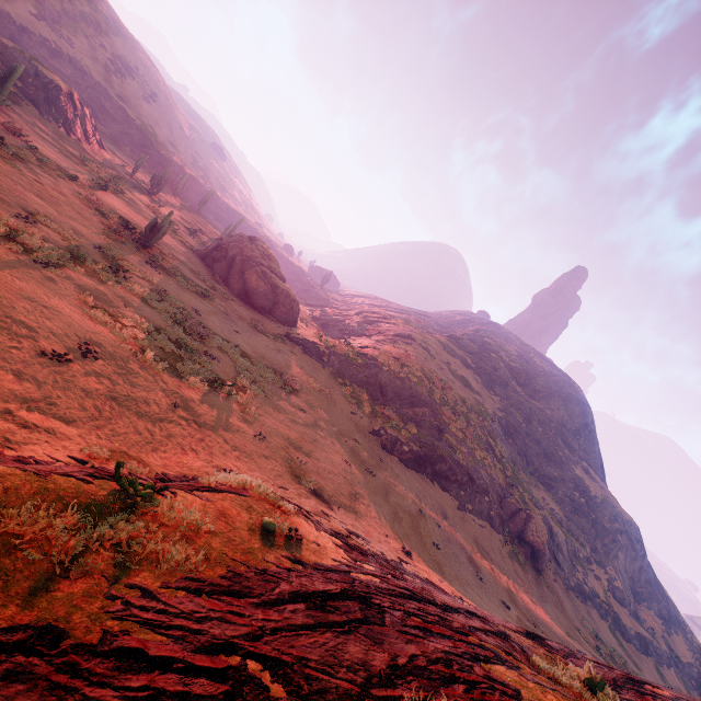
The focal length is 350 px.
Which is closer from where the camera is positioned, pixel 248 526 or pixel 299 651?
pixel 299 651

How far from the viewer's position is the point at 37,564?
3377 mm

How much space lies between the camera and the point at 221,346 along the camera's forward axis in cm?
1878

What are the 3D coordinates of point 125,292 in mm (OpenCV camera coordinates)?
(-9994, -2553, 15562)

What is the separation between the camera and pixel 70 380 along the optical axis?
361 inches

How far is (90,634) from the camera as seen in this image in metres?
2.93

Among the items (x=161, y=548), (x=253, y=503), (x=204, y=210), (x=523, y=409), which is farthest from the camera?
(x=204, y=210)

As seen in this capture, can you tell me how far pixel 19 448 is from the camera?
6352mm

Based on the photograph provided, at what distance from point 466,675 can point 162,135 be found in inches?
3252

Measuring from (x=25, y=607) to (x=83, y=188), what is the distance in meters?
27.9

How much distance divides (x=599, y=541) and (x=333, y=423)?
40682 millimetres

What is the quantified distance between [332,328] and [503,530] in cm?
3435

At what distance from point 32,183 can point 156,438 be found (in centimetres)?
1707

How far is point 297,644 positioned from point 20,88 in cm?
4431

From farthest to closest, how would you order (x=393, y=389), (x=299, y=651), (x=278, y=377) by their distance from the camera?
1. (x=393, y=389)
2. (x=278, y=377)
3. (x=299, y=651)

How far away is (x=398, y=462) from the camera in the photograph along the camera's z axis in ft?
82.9

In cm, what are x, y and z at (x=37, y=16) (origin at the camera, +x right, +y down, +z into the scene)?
(-4344, -4633, 4869)

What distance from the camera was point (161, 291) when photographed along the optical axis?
18.3 metres

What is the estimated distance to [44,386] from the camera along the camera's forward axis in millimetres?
8422

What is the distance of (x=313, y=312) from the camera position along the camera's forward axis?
57312mm

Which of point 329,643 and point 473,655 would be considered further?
point 473,655

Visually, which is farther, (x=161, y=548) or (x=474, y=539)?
(x=474, y=539)

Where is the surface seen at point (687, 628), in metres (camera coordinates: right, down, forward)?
(45.58, 37.58, 47.44)
